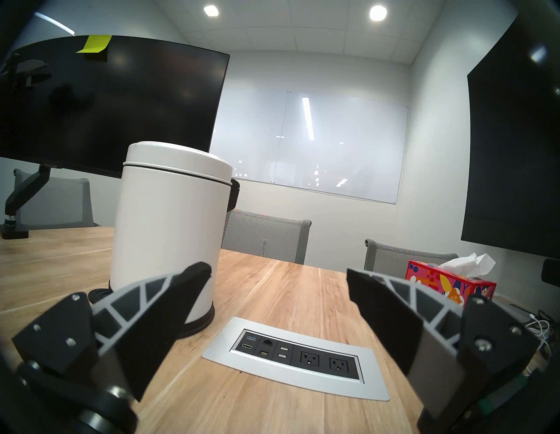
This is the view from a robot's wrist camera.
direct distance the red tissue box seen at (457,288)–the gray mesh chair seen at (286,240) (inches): 26.7
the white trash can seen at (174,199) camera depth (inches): 10.4
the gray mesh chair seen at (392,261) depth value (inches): 34.0
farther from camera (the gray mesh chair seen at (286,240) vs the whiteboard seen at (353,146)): whiteboard
